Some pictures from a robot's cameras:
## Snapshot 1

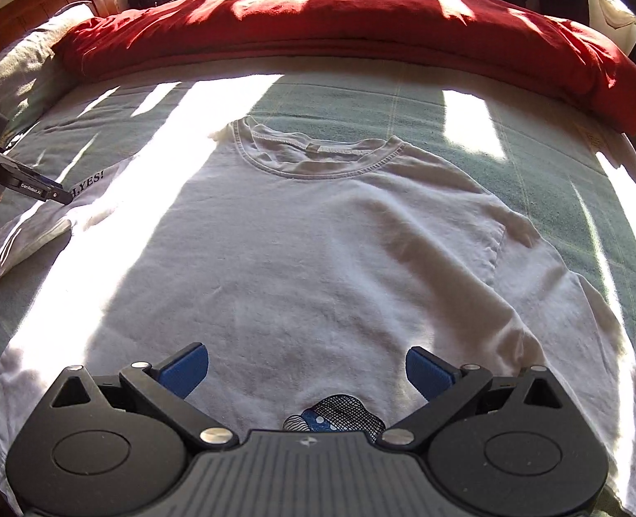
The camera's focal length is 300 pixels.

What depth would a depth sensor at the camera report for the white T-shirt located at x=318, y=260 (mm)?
Estimated at 233mm.
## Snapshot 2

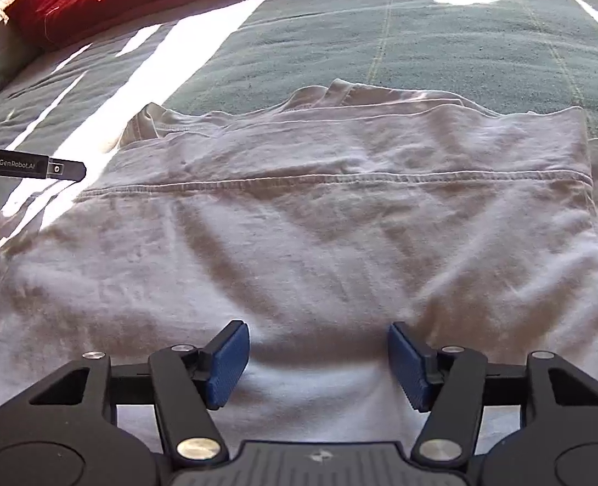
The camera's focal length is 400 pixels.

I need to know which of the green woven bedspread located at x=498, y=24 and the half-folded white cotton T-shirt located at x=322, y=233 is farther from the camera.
The green woven bedspread, it's more distant.
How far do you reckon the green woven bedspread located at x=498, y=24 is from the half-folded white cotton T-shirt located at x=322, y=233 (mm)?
The distance is about 291mm.
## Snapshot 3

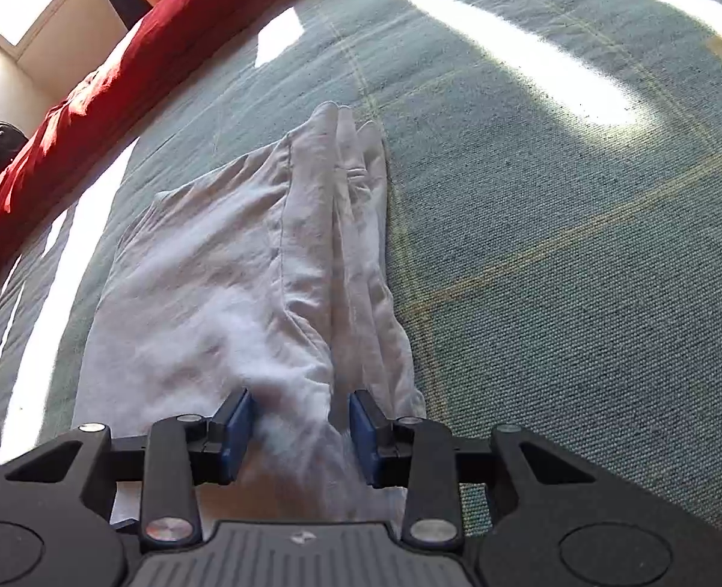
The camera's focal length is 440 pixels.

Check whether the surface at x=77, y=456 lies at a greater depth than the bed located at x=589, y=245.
Nope
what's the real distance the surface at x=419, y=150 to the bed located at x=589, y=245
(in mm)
Best guess: 108mm.
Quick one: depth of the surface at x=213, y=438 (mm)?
88mm from the camera.
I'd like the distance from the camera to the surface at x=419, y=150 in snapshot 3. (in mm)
Depth: 225mm.
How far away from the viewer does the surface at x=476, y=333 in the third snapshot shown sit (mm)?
Approximately 160mm.
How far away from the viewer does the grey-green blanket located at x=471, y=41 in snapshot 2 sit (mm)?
285mm or so.
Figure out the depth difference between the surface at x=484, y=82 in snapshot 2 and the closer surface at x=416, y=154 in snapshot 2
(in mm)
My estimate is 55mm.
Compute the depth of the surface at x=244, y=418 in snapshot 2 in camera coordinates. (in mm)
Roughly 129mm.
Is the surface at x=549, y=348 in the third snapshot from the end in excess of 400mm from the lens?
Nope
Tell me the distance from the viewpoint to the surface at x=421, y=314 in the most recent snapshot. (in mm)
It's about 174mm away.
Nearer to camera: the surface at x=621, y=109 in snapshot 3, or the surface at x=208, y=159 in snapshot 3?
The surface at x=621, y=109 in snapshot 3, I think.
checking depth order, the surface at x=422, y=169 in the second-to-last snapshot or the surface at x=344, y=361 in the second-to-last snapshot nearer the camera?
the surface at x=344, y=361 in the second-to-last snapshot
